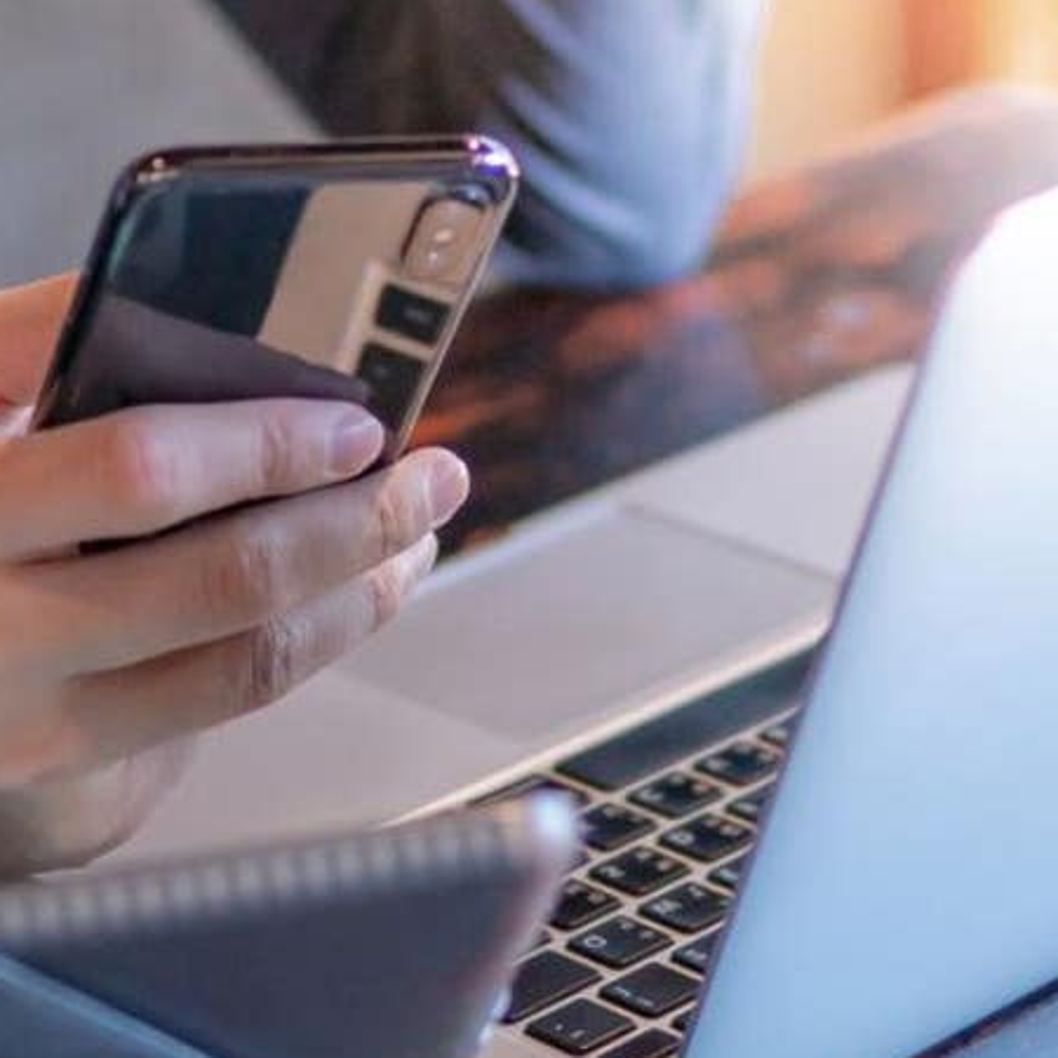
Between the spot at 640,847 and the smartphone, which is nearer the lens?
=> the smartphone
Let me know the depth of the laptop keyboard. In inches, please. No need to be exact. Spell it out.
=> thirty-nine inches
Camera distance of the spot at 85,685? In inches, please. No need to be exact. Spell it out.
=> thirty-five inches
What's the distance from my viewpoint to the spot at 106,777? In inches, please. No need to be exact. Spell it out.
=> thirty-five inches
